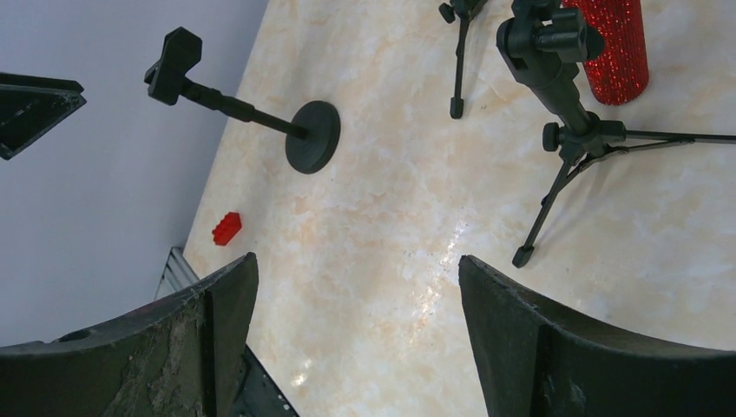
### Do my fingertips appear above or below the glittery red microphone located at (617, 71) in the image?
below

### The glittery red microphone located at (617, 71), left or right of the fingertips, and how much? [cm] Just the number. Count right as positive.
18.3

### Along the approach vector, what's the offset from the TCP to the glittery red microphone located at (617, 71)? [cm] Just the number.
16.7

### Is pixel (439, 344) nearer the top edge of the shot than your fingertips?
no

